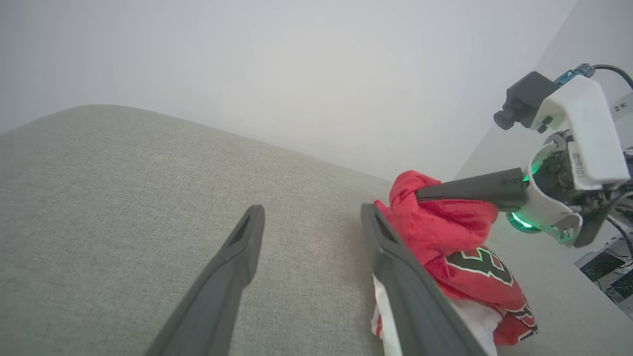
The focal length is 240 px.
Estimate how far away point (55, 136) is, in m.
0.294
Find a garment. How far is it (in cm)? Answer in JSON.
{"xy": [440, 226], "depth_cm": 18.5}
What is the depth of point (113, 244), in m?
0.198
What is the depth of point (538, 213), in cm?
16.2
